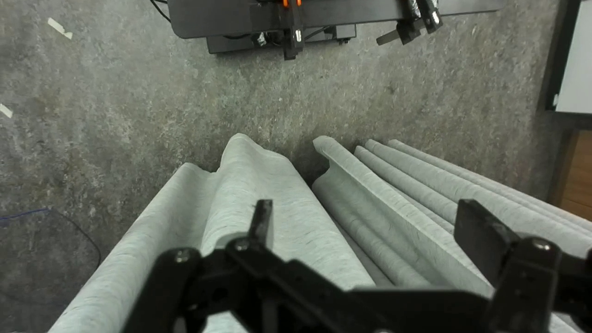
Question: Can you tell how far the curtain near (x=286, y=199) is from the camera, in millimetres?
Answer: 936mm.

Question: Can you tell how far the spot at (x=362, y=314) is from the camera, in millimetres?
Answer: 76mm.

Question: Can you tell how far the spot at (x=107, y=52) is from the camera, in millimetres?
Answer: 1436mm.

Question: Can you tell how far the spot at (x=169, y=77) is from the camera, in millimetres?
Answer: 1491mm.

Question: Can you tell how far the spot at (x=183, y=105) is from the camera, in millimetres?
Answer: 1526mm.

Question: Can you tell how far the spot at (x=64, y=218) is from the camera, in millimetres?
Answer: 1548mm.

